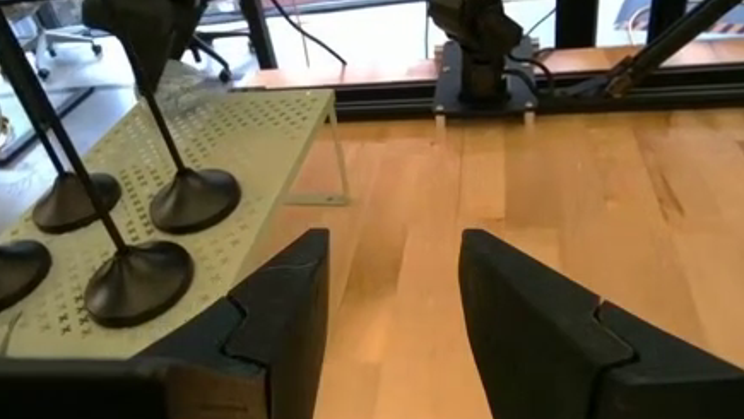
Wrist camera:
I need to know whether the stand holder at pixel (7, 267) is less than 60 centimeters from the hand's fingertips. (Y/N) Y
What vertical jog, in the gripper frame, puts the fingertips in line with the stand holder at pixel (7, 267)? down 14.1 centimeters
